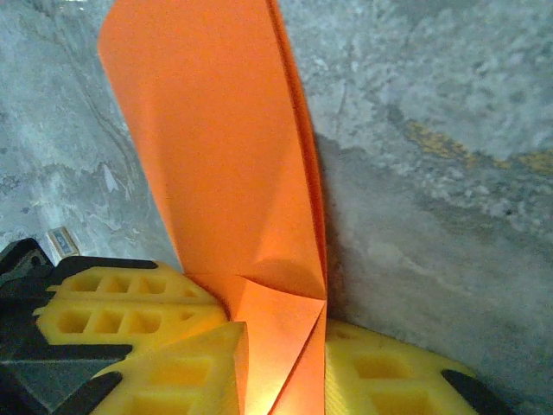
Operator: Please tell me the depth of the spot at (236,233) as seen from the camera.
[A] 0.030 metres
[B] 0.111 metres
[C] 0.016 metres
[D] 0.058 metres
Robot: [B] 0.111 metres
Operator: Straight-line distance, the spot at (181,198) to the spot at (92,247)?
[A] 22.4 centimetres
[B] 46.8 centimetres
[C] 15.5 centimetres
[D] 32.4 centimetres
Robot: [A] 22.4 centimetres
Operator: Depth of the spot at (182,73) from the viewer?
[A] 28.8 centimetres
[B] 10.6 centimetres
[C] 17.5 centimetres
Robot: [B] 10.6 centimetres
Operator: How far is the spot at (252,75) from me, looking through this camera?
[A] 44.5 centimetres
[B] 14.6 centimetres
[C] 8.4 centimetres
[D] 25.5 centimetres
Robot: [C] 8.4 centimetres
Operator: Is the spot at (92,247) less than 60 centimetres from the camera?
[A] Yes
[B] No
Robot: [A] Yes
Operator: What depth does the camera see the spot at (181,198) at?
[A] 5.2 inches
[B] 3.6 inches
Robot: [A] 5.2 inches
